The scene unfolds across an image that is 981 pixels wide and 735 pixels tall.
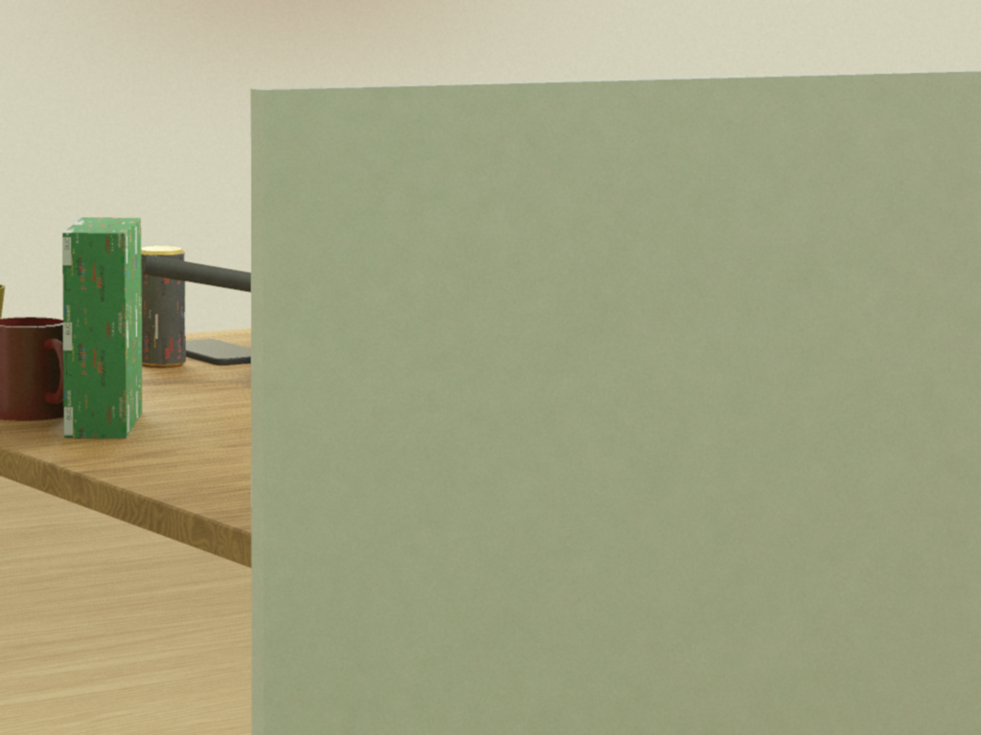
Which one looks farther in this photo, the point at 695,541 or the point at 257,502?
the point at 695,541

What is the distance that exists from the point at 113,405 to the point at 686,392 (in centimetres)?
59.3

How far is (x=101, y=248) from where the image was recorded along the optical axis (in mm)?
2856

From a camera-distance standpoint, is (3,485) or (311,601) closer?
(311,601)

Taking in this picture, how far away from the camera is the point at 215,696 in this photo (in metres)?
4.923

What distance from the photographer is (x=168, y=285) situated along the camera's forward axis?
3.326 metres

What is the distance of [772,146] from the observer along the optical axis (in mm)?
2661

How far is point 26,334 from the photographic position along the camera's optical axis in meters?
2.969

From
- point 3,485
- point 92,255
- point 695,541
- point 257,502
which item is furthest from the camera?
point 3,485

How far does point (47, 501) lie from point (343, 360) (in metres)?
4.218

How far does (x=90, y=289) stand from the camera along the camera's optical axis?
286.1 centimetres

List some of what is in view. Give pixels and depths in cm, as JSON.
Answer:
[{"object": "box", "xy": [102, 327], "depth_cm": 286.7}, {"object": "mug", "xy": [32, 368], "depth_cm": 297.5}]

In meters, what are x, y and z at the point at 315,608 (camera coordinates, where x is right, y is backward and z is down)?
(-0.145, -2.446, 0.200)

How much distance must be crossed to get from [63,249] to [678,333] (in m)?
0.630

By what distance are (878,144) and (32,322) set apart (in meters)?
0.905

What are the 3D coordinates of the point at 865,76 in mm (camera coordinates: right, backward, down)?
(345, -2714, -269)

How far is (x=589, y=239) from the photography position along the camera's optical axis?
255.8 centimetres

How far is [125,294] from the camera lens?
2863 mm
